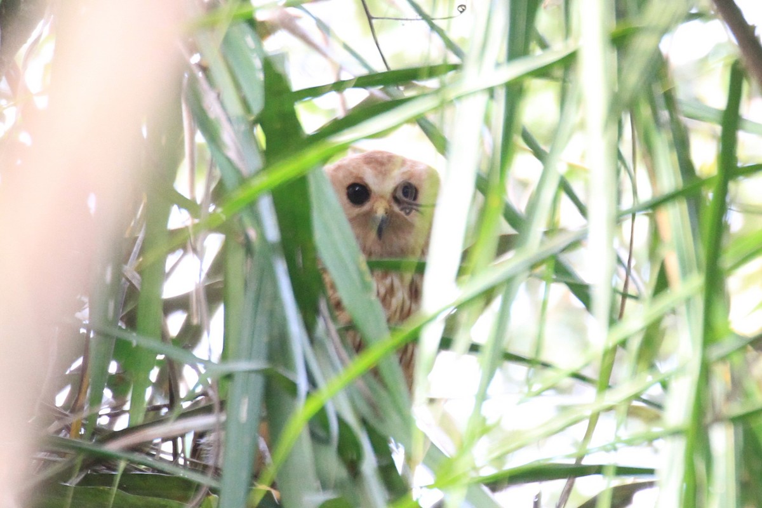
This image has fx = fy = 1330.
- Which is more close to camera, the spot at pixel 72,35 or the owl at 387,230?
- the spot at pixel 72,35
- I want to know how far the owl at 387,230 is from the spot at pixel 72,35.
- 60.7 cm
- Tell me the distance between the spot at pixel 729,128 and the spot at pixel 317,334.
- 29.4 cm
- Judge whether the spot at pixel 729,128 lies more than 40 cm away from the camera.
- yes
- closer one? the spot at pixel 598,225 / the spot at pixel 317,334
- the spot at pixel 598,225
